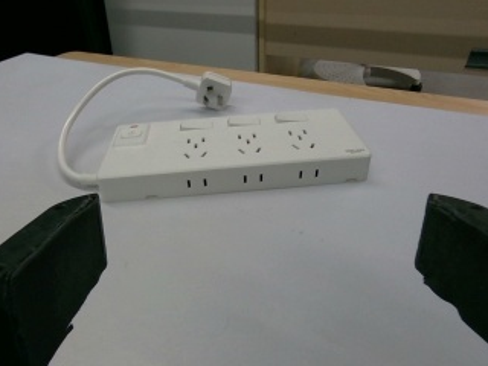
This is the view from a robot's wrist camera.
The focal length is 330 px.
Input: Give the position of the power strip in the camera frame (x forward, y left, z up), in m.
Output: (0.268, -0.049, 0.027)
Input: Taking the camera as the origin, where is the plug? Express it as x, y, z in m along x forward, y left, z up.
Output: (0.366, 0.015, 0.107)
